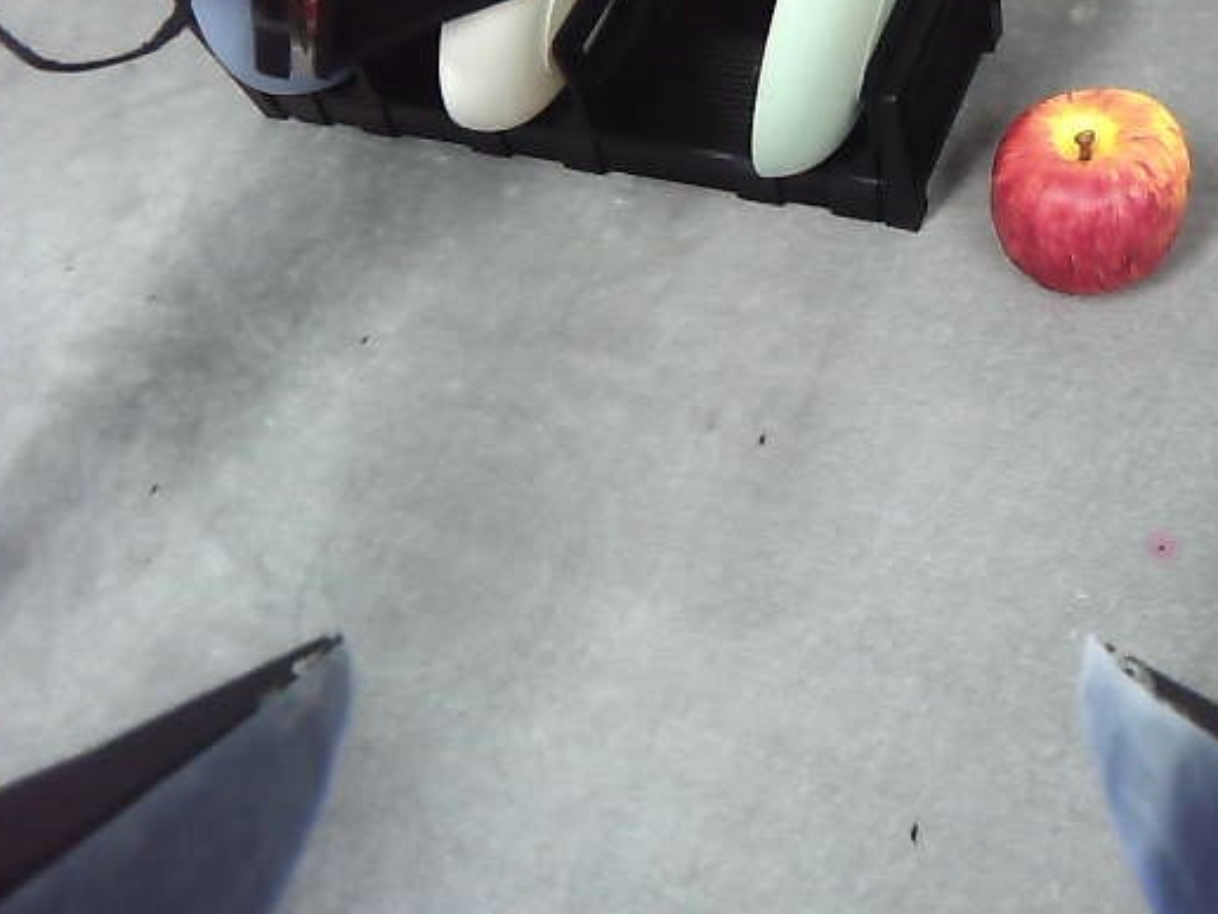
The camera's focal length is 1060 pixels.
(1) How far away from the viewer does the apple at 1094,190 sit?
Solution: It's 377 mm away.
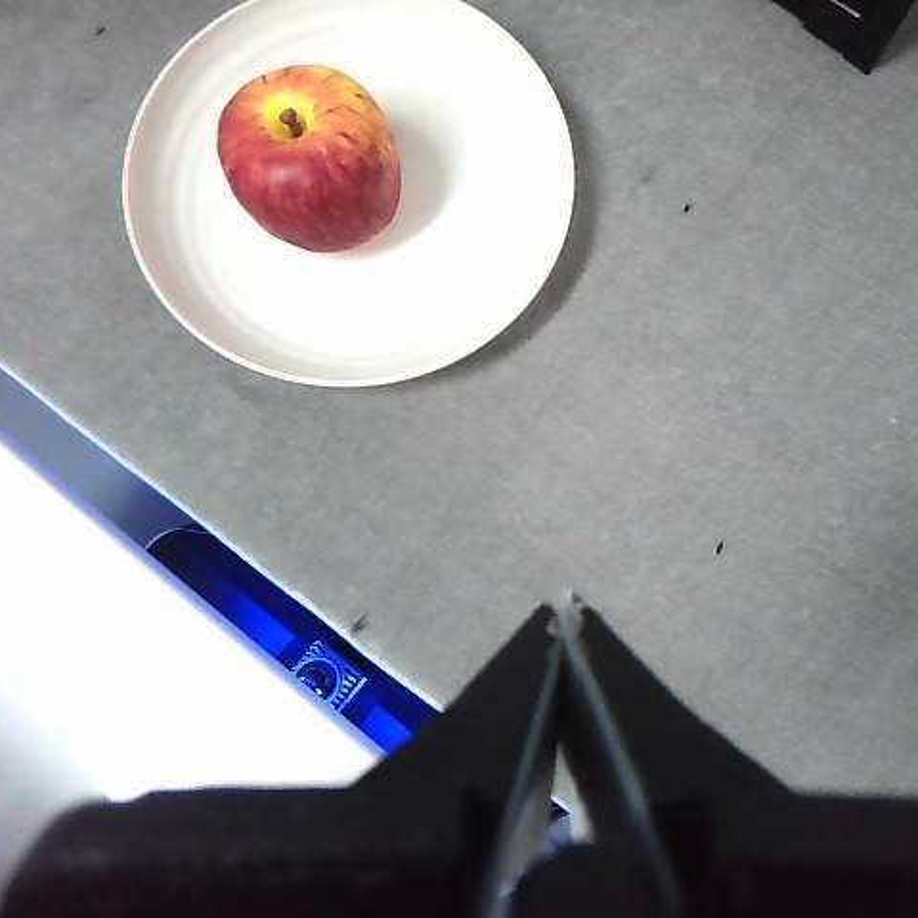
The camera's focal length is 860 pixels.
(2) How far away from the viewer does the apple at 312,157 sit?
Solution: It's 342 mm away.
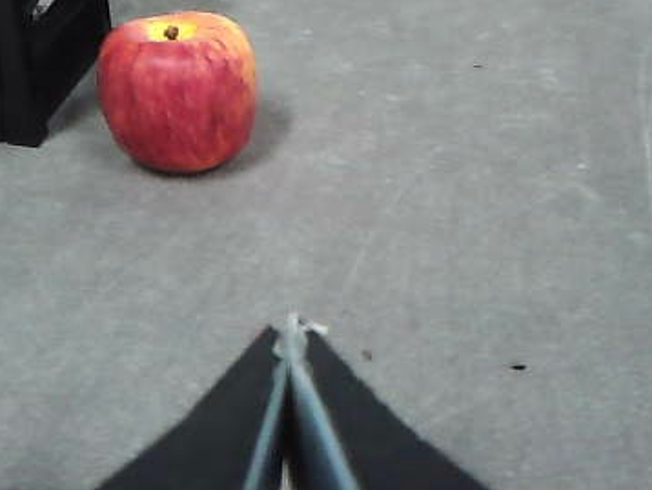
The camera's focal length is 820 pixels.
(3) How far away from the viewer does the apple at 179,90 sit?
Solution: It's 345 mm away.
